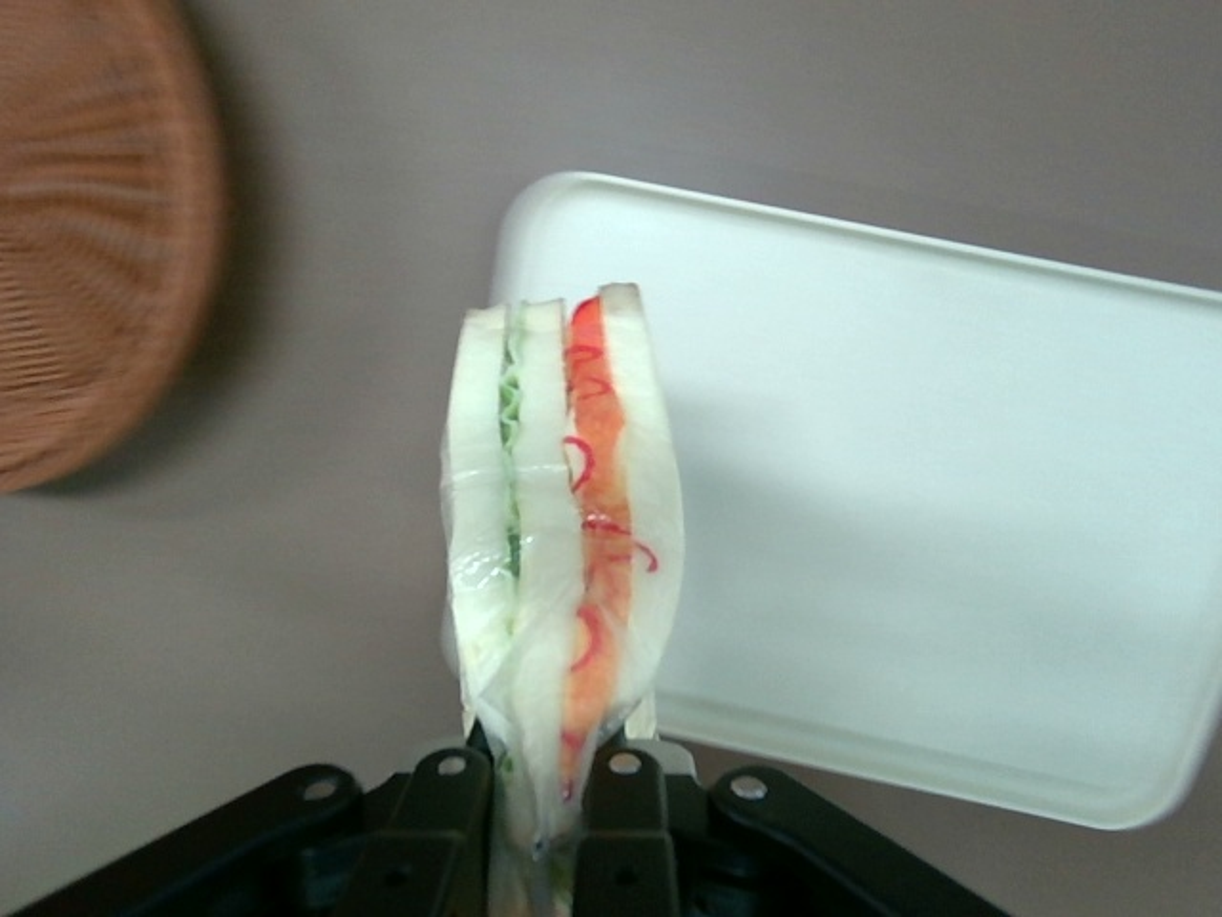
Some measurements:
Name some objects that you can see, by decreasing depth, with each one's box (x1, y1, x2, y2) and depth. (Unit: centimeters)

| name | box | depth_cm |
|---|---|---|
| white plastic tray | [493, 174, 1222, 827] | 35.6 |
| brown wicker basket | [0, 0, 221, 493] | 34.8 |

